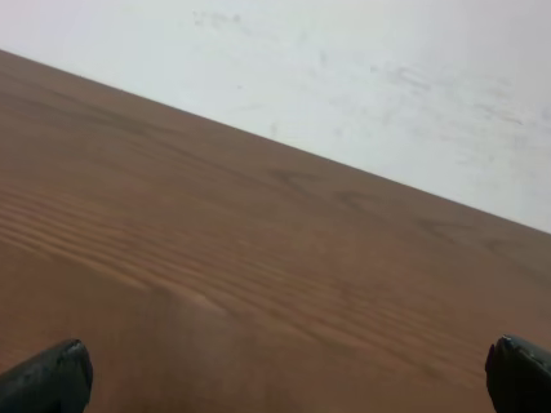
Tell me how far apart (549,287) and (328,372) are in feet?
1.122

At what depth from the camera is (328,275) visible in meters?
0.389

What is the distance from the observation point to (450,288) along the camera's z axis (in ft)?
1.401

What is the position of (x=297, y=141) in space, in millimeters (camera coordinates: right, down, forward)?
(32, -93, 600)

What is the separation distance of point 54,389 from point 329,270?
1.069 ft

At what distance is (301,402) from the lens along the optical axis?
10.74 inches

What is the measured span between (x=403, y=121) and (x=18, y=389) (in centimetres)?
55.6

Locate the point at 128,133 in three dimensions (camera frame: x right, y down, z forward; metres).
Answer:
(-0.175, -0.087, 0.506)

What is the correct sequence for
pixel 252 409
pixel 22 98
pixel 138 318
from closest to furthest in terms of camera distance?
pixel 252 409
pixel 138 318
pixel 22 98

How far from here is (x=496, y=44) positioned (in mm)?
501

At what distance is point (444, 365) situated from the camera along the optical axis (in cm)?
33.4

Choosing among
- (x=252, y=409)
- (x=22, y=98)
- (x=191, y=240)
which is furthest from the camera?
(x=22, y=98)

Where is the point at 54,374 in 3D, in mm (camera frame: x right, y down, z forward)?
(-44, 34, 85)

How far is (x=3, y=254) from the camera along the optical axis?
1.004ft

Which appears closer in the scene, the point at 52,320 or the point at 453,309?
the point at 52,320

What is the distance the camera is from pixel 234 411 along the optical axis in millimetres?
255

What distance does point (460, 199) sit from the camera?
1.994ft

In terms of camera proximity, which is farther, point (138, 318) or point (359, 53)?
point (359, 53)

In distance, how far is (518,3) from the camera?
0.478m

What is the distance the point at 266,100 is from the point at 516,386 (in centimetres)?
53.3

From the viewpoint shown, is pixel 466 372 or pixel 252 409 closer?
pixel 252 409

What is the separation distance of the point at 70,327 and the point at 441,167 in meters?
0.503

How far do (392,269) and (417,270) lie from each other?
0.101 ft
